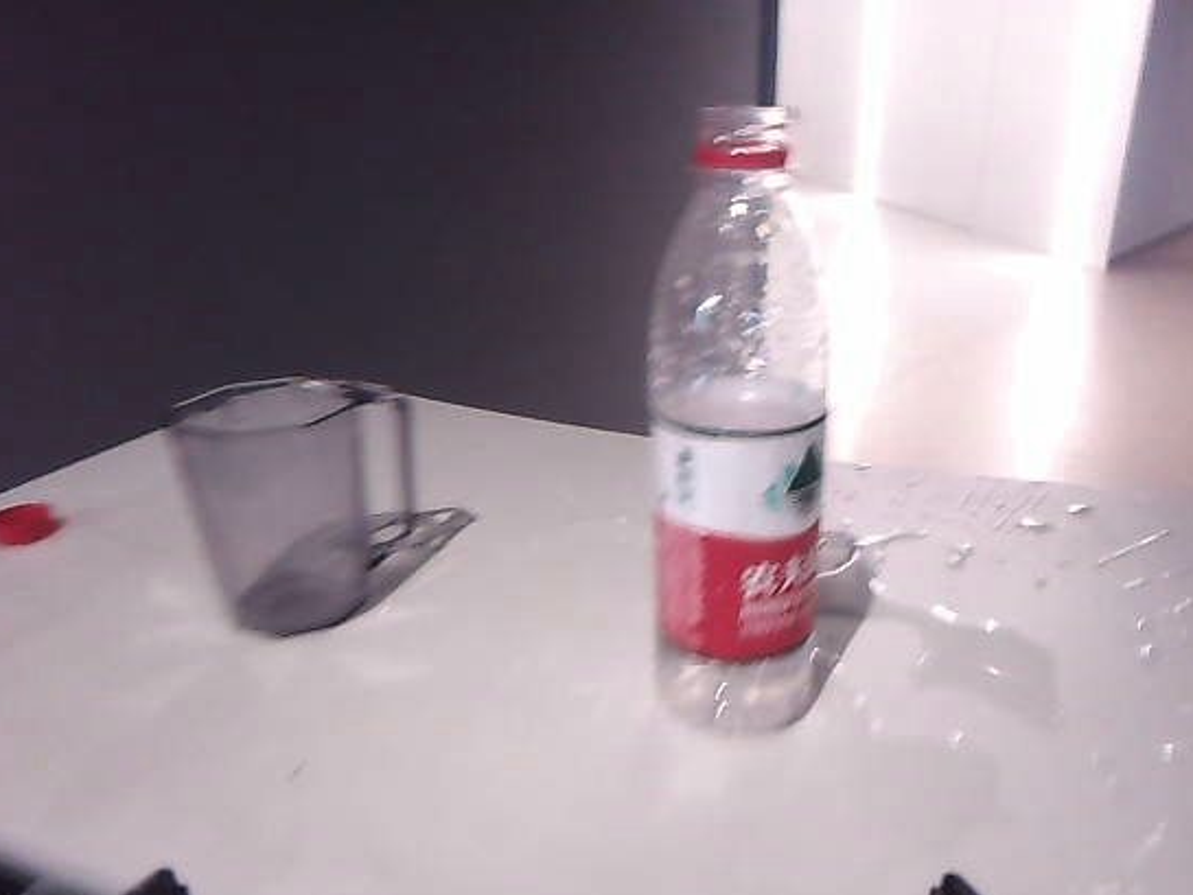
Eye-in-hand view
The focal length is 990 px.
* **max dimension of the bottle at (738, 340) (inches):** 9
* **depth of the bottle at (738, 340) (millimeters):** 328
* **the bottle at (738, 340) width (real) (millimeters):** 59
